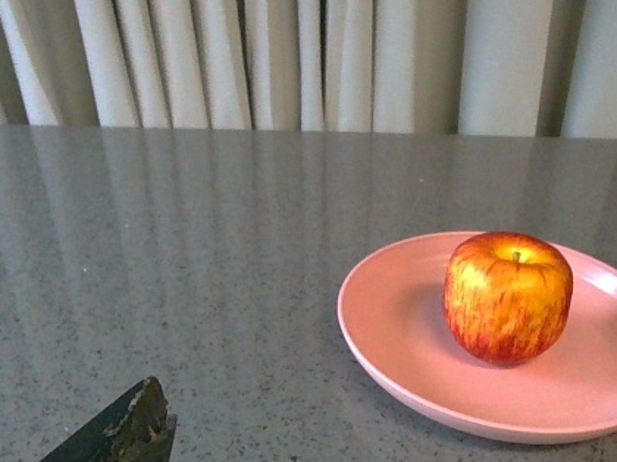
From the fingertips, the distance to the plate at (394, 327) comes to 0.260 metres.
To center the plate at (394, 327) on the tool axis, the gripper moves 0.019 metres right and 0.145 metres down.
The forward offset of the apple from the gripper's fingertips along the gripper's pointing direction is 0.171 metres.
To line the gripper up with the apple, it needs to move 0.073 metres right.
